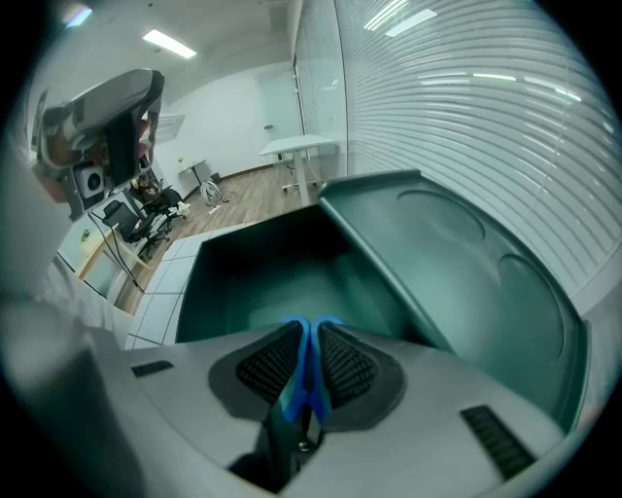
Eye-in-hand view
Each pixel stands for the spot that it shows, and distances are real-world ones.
Input: Let me check the distance from point <361, 140> to point <259, 190>. Answer in a sentence.
Output: Point <361, 140> and point <259, 190> are 232.5 centimetres apart.
Input: Need the closer of point <235, 245> and point <361, 140> to the camera. Answer in a sentence.
Output: From the camera's viewpoint, the closer of point <235, 245> and point <361, 140> is point <235, 245>.
Input: How far does point <402, 266> sit from point <248, 137>? Answer in a sentence.
Output: The Euclidean distance from point <248, 137> to point <402, 266> measures 427.5 centimetres.
Input: So how far away from us is point <417, 158> in this picture? Answer in a sentence.
Output: The range from the camera to point <417, 158> is 35.1 centimetres.
Input: How far away does point <402, 266> sit from the point where this was shot? Answer in a sentence.
Output: The image puts point <402, 266> at a depth of 7.4 centimetres.
Input: What's the range from the camera to point <259, 190>? Answer in a sentence.
Output: The distance between the camera and point <259, 190> comes out to 253.4 centimetres.
